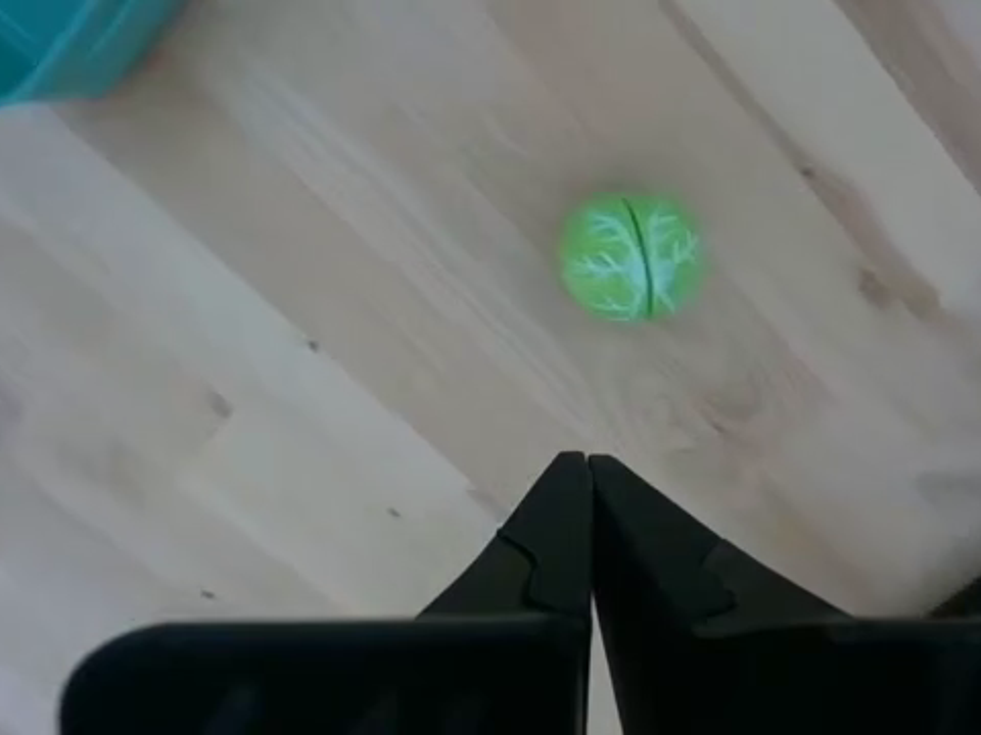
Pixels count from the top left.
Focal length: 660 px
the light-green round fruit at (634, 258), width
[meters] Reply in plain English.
In reality, the light-green round fruit at (634, 258) is 0.050 m wide.
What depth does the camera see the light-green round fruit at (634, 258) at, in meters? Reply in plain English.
The camera depth at the light-green round fruit at (634, 258) is 0.229 m.
